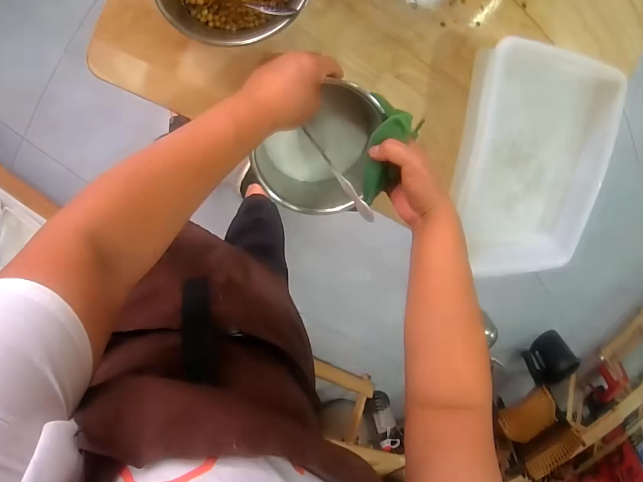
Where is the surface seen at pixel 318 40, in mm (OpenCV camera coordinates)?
(0, -245, 425)

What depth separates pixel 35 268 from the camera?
0.184 metres

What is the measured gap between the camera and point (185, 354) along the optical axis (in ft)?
1.001

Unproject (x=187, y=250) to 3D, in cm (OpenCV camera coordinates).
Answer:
(-19.7, 1.5, 54.1)

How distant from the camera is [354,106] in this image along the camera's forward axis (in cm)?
46.9

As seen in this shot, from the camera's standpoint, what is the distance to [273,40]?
41.7cm

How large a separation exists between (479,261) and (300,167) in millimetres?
336

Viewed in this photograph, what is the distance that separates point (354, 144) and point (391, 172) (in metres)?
0.100

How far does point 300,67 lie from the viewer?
0.333 meters

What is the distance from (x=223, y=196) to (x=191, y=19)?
569mm

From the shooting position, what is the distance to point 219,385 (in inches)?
11.47

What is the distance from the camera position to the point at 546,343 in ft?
6.847

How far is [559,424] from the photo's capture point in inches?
71.58

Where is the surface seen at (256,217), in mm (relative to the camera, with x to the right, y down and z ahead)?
(-146, -52, 855)

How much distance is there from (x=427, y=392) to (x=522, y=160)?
0.385 m

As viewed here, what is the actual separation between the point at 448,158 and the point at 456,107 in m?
0.081

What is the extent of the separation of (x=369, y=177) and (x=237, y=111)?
16.4 cm

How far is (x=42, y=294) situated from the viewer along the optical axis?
155 millimetres
